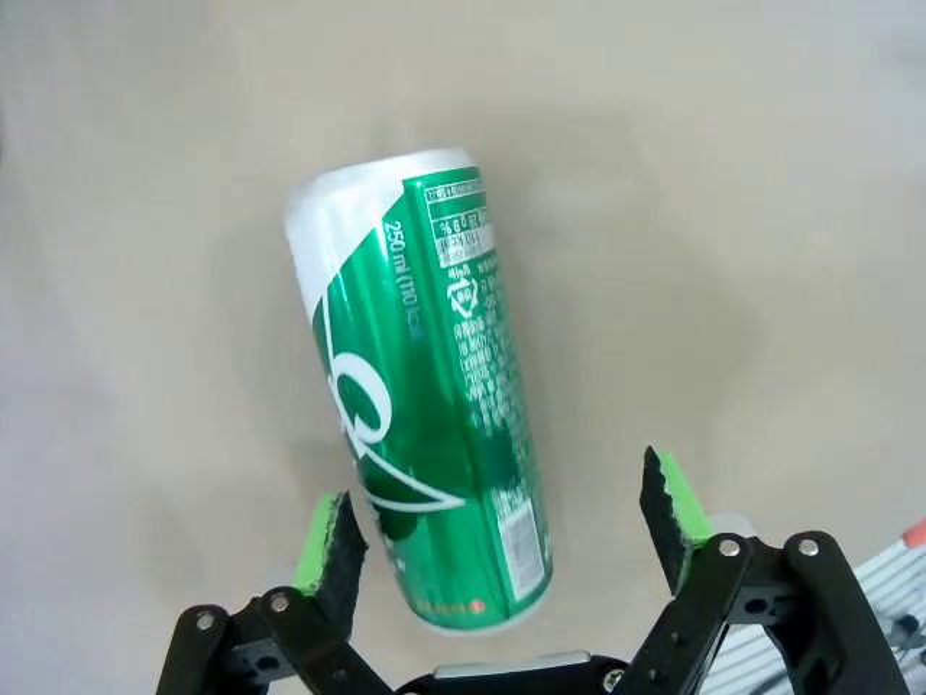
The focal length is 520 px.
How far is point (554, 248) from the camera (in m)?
0.159
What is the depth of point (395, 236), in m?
0.110
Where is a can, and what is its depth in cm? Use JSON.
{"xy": [391, 238], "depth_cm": 11.0}
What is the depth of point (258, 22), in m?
0.135
